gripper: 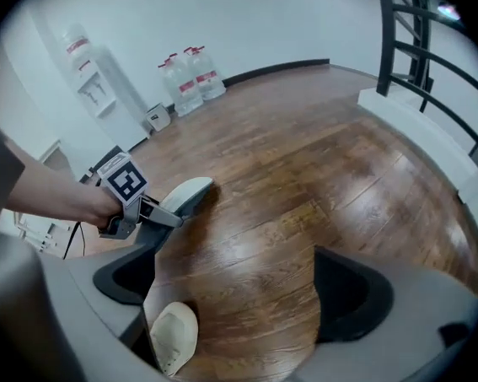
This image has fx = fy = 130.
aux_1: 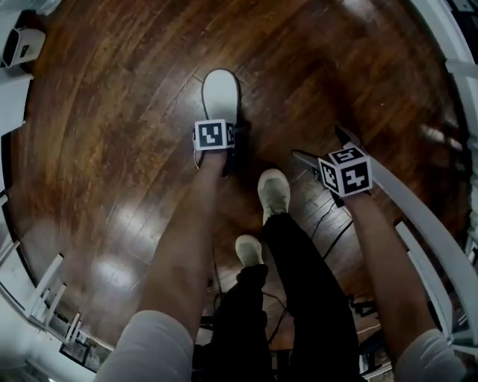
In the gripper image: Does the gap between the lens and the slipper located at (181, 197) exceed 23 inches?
nope

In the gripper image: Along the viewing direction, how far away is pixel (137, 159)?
31.8 inches

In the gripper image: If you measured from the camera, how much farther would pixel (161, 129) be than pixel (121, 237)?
31.9 inches

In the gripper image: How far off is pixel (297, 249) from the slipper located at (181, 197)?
12.3 inches

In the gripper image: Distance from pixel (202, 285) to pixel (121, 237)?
7.7 inches

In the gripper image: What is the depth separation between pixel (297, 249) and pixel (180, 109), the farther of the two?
31.4 inches

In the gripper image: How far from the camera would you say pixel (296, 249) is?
8.8 inches

